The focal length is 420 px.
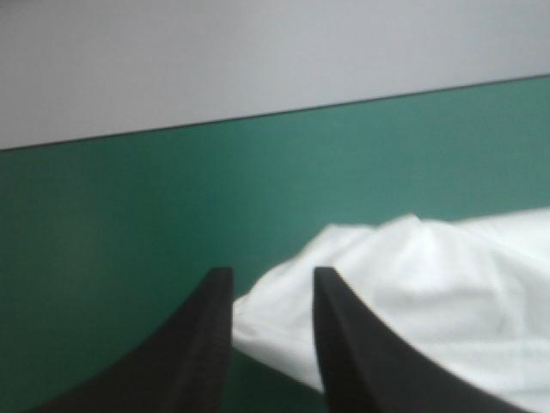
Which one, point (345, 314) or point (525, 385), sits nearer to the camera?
point (345, 314)

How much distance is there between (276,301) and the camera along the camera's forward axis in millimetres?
208

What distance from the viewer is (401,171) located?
232 millimetres

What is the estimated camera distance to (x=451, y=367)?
0.195 meters

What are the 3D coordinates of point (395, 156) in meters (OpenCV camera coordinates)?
(0.068, -0.016, 0.235)

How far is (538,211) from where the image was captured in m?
0.221

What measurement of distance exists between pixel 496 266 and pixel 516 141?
7.2 cm

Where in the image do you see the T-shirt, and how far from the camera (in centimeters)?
[412,284], 20.3 centimeters

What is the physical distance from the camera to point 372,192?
9.00 inches

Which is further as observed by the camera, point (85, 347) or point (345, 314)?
point (85, 347)

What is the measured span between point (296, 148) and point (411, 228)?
2.97 inches

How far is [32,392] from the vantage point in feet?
0.656

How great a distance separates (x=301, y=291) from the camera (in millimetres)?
210

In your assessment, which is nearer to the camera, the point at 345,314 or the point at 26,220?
the point at 345,314

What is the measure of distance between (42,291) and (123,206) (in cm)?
5.6

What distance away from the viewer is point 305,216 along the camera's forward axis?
22.9 centimetres

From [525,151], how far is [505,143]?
0.034 feet

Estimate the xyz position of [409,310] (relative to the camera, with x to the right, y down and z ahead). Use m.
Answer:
(0.065, 0.059, 0.203)
